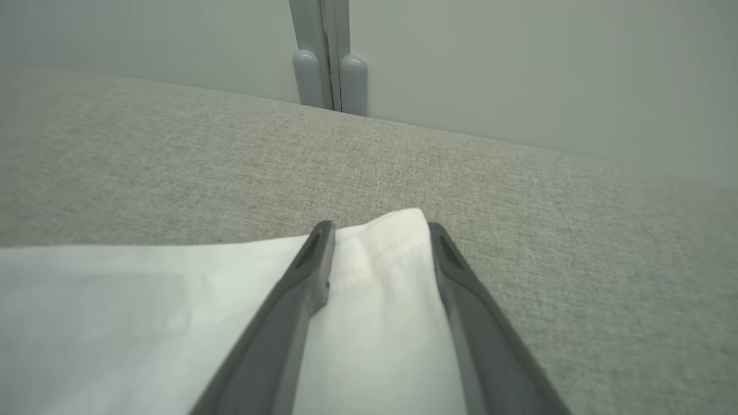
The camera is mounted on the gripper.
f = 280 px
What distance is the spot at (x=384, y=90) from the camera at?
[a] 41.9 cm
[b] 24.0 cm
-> a
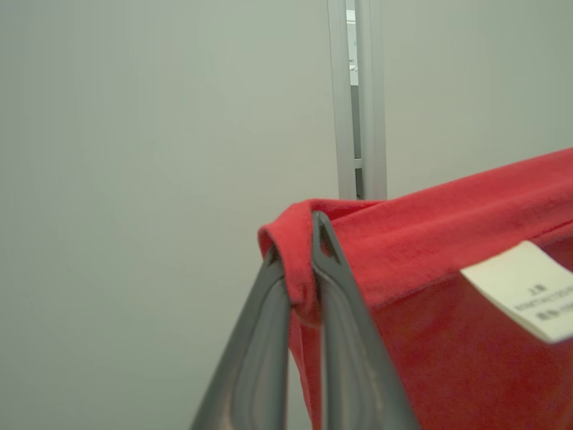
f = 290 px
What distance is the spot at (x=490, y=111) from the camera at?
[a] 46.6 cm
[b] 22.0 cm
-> a
